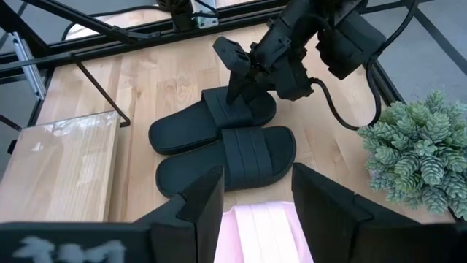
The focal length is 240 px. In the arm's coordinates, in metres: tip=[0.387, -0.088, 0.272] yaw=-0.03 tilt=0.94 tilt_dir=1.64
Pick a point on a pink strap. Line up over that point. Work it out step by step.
Pink strap: at (257, 223)
Spot straight below the gripper: (268, 242)
Offset right in the picture ≈ -0.012 m
Offset up in the picture ≈ 0.023 m
Picture right, in the arm's axes = (cos(yaw), sin(yaw)) = (cos(-0.03), sin(-0.03)) = (1.000, -0.030)
Picture up, in the arm's axes = (-sin(yaw), cos(yaw)) = (0.030, 1.000)
Move = offset right · picture right + offset up · picture up = -0.012 · (1.000, -0.030) + 0.023 · (0.030, 1.000) = (-0.011, 0.023) m
Goal = tip + move = (0.387, -0.088) + (-0.011, 0.023) = (0.376, -0.065) m
Length of the move = √((-0.011)² + 0.023²) = 0.025 m
Lined up before the move (within 0.02 m)? 0.025 ≥ 0.02, so no
